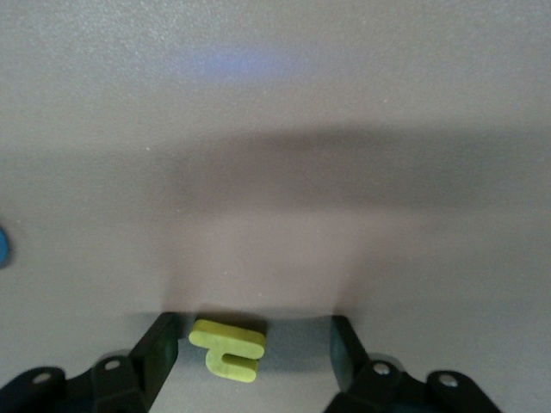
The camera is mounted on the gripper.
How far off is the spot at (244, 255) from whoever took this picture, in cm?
13.7 cm
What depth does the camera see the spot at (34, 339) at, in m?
0.154 m
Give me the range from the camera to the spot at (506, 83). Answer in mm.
112 mm
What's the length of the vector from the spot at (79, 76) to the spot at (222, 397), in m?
0.153 m
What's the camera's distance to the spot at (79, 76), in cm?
11.5 cm
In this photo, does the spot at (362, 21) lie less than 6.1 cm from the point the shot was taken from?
No
